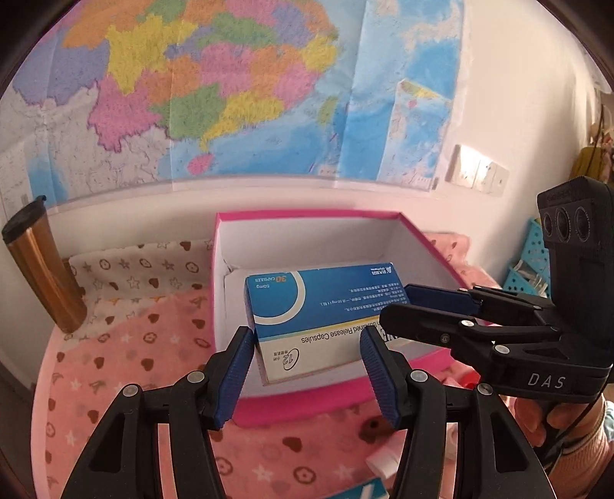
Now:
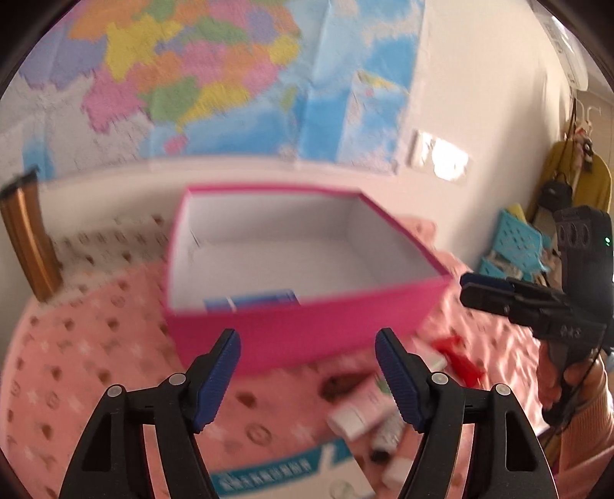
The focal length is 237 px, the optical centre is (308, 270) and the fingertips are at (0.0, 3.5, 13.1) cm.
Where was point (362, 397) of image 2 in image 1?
[399, 440]
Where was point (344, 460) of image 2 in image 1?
[379, 496]
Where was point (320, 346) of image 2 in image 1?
[361, 389]
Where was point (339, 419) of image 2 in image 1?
[377, 460]
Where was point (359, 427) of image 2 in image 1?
[394, 467]
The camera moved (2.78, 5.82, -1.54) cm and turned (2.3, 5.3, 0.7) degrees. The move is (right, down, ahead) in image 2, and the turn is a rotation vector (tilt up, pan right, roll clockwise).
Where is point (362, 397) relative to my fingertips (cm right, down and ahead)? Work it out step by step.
In image 1: (399, 440)
Lens distortion: too large to triangulate
Depth by eye ≈ 18.6 cm
Right of the camera ≈ 4.9 cm
Down from the camera ≈ 11.3 cm
From the fingertips = (right, down, depth) − fingertips = (4.9, 11.3, 18.6) − (0.0, 3.5, 13.1) = (4.9, 7.8, 5.5) cm
Between the fingers? no
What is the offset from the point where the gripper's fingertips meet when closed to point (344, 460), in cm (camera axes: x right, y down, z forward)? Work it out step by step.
In image 1: (379, 496)
Lens distortion: too large to triangulate
Depth by eye ≈ 14.6 cm
Right of the camera ≈ 2.9 cm
Down from the camera ≈ 15.5 cm
From the fingertips = (right, down, depth) − fingertips = (2.9, 15.5, 14.6) − (0.0, 3.5, 13.1) = (2.9, 12.0, 1.5) cm
Between the fingers? no
